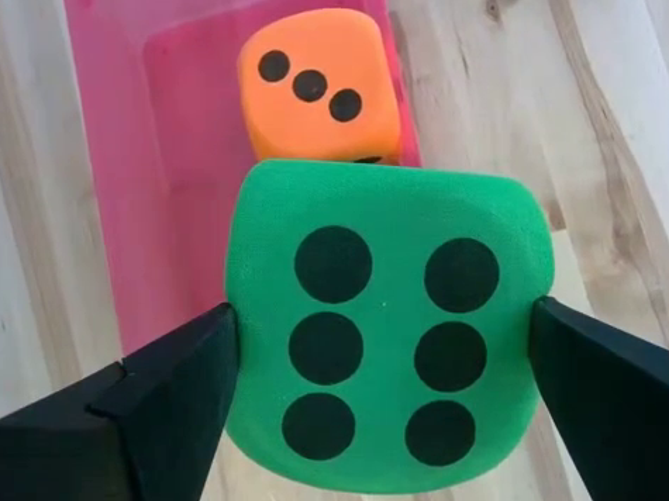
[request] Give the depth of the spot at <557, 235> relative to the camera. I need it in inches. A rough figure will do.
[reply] 11 in
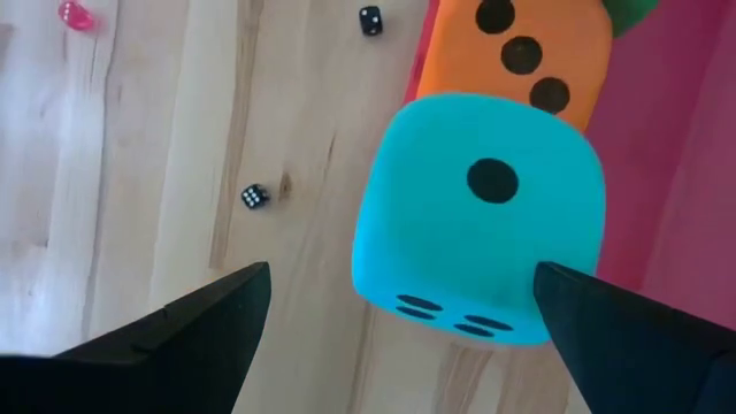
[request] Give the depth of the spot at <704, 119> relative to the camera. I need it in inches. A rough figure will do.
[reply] 9 in
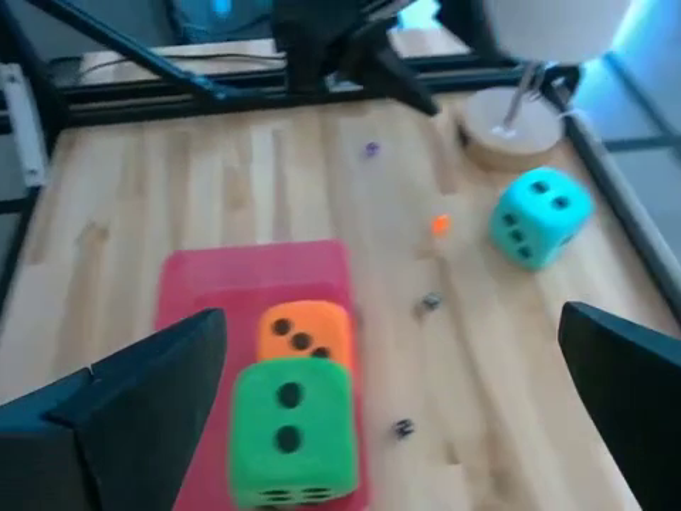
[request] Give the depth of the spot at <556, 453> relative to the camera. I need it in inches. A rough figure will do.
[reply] 17 in
